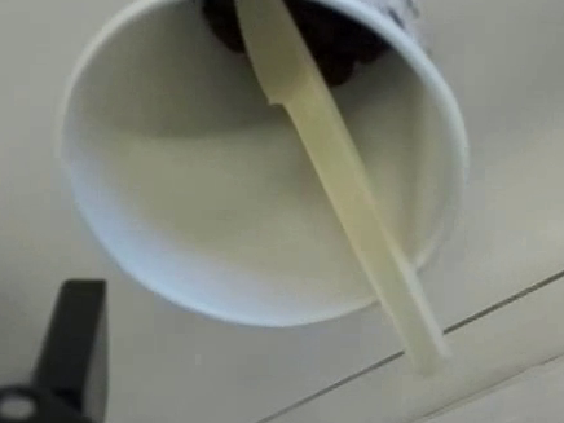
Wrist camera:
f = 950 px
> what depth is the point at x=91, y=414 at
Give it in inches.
5.1in
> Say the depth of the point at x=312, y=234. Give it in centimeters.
24.2cm
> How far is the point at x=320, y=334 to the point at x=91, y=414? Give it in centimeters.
24.9cm
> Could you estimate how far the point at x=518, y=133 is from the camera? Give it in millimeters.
316mm
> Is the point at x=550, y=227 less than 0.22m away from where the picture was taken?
nope
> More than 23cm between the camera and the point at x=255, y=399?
yep
